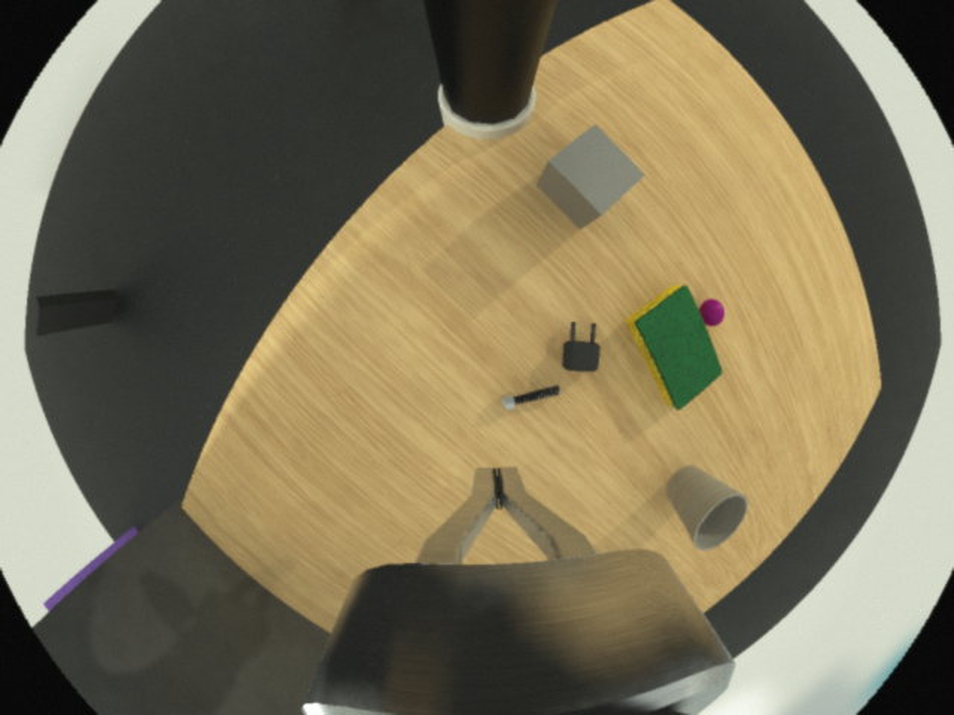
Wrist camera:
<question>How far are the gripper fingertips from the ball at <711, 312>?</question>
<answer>256 mm</answer>
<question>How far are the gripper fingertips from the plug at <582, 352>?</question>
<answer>144 mm</answer>
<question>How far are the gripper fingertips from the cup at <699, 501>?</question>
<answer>239 mm</answer>
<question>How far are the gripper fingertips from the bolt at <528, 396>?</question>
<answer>128 mm</answer>
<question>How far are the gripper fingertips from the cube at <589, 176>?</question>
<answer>214 mm</answer>
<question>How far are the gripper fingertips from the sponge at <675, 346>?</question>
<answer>208 mm</answer>
